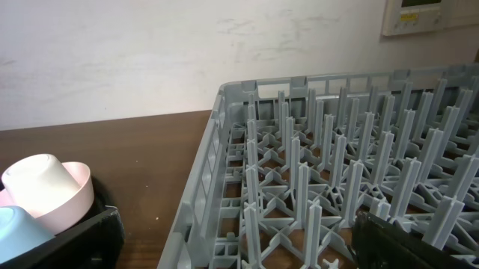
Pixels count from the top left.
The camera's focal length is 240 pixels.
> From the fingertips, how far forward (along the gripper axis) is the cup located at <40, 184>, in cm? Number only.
17.0
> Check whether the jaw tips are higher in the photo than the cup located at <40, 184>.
no
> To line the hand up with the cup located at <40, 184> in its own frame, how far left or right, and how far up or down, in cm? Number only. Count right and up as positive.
[-24.4, -10.9]
